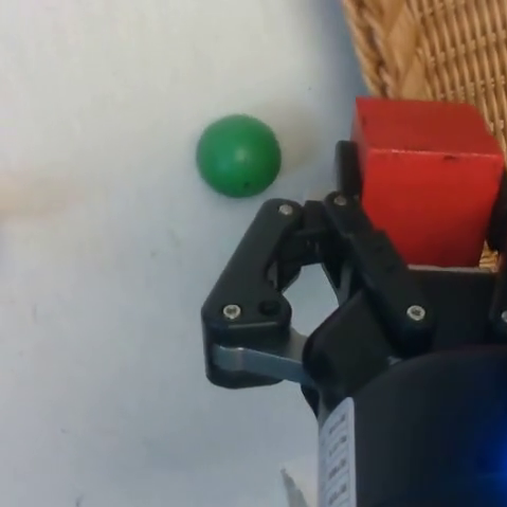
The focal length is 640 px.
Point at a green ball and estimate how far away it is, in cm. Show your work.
Pixel: (238, 156)
Opposite edges: (197, 156), (281, 156)
Apparent span = 281 - 197 = 84 px
True span ≈ 4.3 cm
Depth = focal length · true span / apparent span = 640 · 4.3 / 84 = 32.8 cm
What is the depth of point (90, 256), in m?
0.382
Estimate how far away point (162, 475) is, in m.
0.488
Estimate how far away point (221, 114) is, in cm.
35.0
